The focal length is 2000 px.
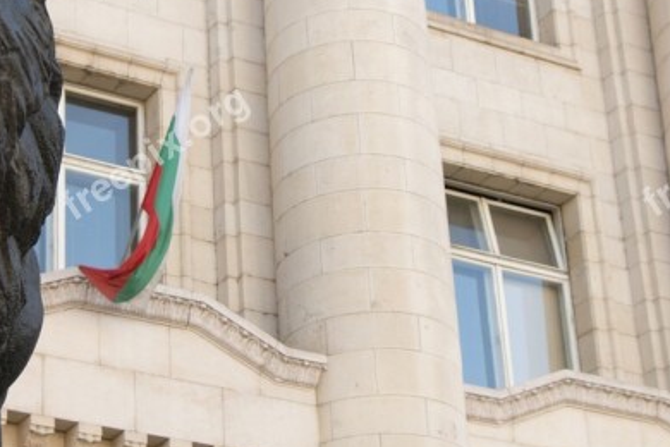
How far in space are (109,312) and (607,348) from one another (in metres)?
6.29

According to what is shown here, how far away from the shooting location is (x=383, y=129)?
58.2ft

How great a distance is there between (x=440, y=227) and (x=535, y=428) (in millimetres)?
2039

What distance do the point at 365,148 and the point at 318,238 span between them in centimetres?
91

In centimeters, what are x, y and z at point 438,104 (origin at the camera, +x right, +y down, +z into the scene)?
(104, -120, 2020)

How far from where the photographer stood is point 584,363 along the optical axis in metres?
20.4

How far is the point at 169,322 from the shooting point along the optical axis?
16.2 m

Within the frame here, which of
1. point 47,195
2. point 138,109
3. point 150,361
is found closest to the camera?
point 47,195

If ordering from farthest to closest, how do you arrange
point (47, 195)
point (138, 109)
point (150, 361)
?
point (138, 109), point (150, 361), point (47, 195)

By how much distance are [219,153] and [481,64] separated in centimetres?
364

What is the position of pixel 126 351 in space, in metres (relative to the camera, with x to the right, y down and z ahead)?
(-1.66, 1.02, 15.88)

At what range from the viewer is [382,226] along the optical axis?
17266mm

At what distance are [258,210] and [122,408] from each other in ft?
10.5

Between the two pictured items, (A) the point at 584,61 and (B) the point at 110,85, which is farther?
(A) the point at 584,61

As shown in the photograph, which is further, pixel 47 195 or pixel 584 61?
pixel 584 61

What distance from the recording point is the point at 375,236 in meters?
17.2

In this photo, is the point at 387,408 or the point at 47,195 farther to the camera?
the point at 387,408

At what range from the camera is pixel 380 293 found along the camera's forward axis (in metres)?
17.0

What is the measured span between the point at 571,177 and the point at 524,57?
1.39 m

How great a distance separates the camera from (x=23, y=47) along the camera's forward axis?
5.38 m

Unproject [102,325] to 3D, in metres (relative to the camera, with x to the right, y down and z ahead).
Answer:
(-1.84, 0.81, 15.82)

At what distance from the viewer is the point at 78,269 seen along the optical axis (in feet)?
52.3

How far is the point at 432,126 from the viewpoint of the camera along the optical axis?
18326 millimetres
